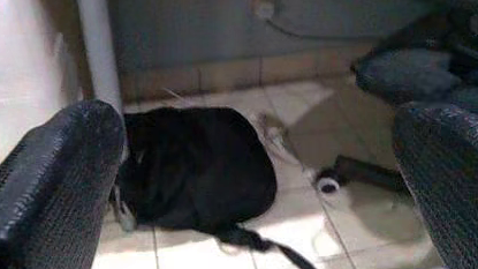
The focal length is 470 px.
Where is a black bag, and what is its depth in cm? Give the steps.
Pixel: (197, 171)
Endpoints: (220, 240), (257, 135)
Size in the image = √((257 − 220)² + (240 − 135)²) = 111 px
True size ≈ 23.9 cm
Depth = focal length × true size / size in the image = 470 × 23.9 / 111 = 101.2 cm
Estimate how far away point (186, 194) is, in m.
0.92
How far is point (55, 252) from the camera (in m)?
0.07
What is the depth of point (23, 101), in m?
0.73
